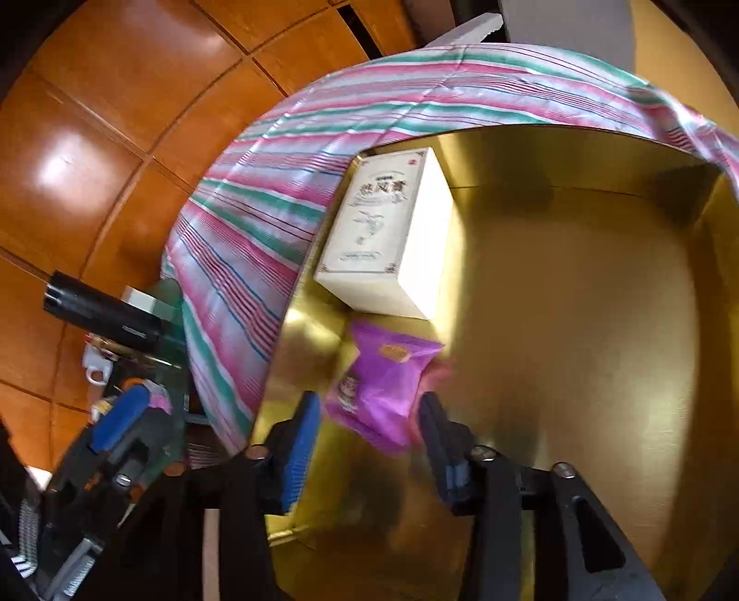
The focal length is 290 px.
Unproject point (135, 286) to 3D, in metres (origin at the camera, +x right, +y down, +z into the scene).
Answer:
(-0.603, -0.093, 0.546)

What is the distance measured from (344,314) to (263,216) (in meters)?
0.203

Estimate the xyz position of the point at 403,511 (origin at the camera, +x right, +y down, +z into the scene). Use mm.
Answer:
(20, 105, 133)

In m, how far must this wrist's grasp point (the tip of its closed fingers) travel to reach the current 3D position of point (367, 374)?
0.014

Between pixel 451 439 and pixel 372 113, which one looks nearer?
pixel 451 439

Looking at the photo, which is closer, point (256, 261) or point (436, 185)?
point (436, 185)

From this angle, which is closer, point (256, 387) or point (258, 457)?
point (258, 457)

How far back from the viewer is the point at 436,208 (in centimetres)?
15.7

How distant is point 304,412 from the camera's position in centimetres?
9.7

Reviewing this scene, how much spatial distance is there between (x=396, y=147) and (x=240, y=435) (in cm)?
24.6

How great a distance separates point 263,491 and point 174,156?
0.766 m

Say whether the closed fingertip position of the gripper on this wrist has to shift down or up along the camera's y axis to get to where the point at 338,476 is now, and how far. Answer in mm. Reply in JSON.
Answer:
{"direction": "down", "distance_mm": 58}

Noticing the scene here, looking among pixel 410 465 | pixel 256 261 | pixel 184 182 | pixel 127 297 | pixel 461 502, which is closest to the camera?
pixel 461 502

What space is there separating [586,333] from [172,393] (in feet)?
1.349

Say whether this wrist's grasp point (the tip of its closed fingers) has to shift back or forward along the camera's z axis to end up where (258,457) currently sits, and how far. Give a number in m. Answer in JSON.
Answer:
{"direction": "back", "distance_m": 0.058}

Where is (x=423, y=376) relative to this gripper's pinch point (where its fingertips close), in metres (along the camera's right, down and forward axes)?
(0.030, -0.007, 0.026)

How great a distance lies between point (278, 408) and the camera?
0.470ft

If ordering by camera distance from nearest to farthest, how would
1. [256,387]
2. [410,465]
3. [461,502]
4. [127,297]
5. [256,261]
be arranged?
[461,502] → [410,465] → [256,387] → [256,261] → [127,297]

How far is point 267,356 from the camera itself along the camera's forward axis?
21.6 centimetres

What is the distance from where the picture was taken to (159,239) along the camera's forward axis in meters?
0.554

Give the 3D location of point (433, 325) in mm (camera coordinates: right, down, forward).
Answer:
(38, 1, 163)

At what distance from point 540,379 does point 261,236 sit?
0.291 m

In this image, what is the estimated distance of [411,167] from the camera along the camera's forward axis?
146mm

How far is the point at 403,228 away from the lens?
5.24 inches

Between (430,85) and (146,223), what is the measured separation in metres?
0.679

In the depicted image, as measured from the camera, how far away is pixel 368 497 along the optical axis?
5.67 inches

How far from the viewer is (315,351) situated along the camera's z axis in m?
0.165
